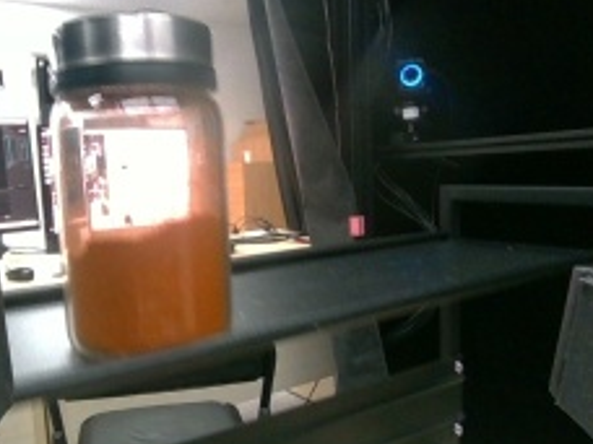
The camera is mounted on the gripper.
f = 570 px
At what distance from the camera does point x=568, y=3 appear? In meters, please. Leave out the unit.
1.27
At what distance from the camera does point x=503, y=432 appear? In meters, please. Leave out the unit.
1.48
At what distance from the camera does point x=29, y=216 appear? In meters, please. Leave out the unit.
1.70
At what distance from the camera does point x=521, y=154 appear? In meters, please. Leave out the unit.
1.39
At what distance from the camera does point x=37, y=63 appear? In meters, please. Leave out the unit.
3.00
